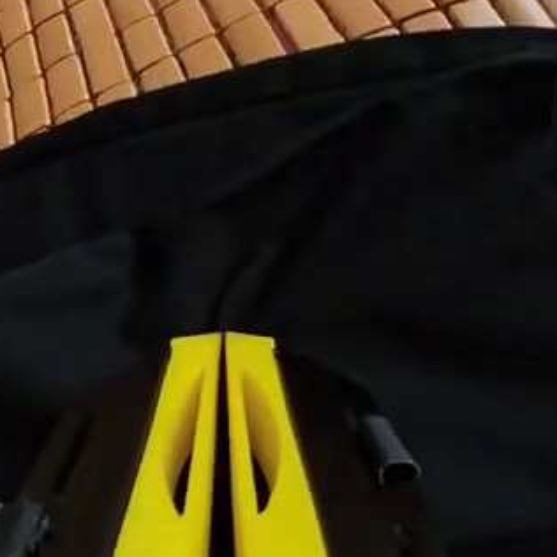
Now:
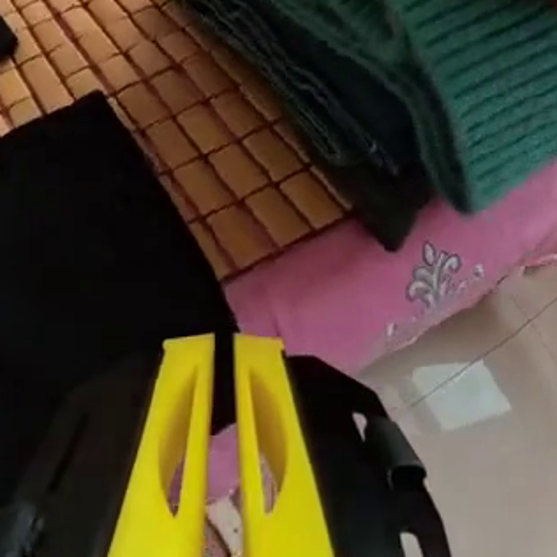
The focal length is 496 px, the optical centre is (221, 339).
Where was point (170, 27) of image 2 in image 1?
out of view
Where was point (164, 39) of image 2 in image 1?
out of view
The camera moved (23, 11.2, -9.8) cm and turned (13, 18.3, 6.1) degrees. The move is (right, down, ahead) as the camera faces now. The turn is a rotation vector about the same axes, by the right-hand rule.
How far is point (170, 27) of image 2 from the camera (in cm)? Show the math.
Match in image 1: out of view, so can't triangulate
Estimated depth ≈ 32.5 cm
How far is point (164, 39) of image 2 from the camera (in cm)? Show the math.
Match in image 1: out of view, so can't triangulate
Estimated depth ≈ 32.0 cm
